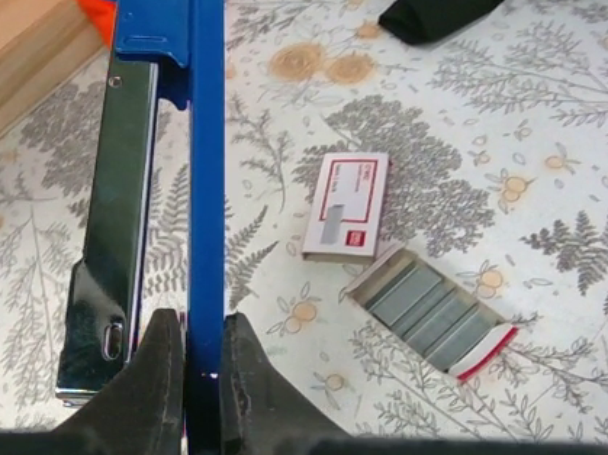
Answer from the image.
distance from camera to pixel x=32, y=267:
39.3 centimetres
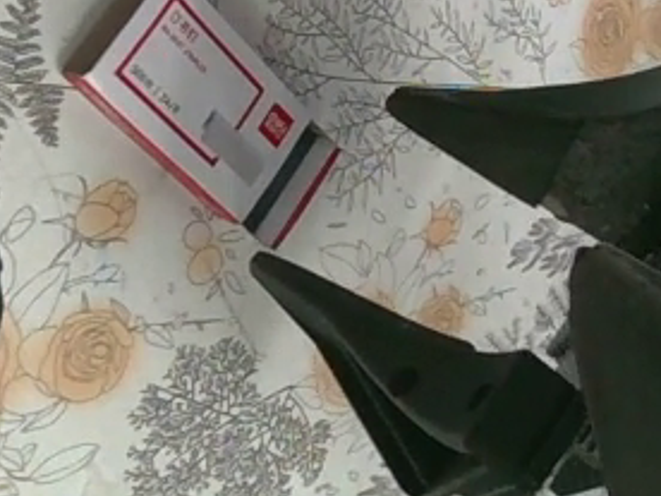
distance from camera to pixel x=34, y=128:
25.2 centimetres
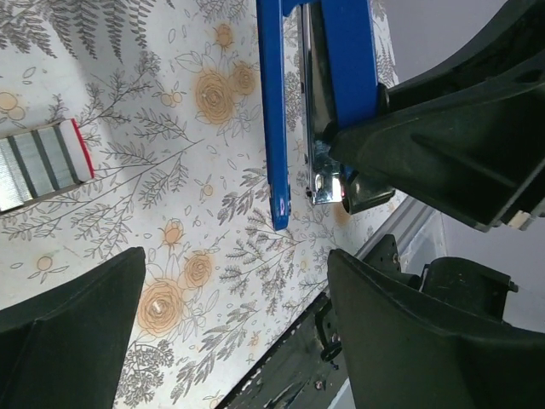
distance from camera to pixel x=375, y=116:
16.8 centimetres
